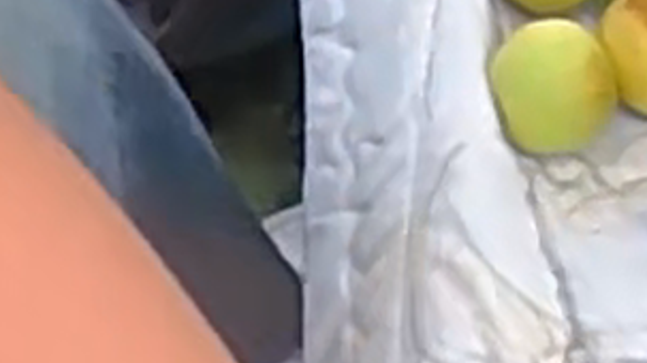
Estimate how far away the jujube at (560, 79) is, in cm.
43.8
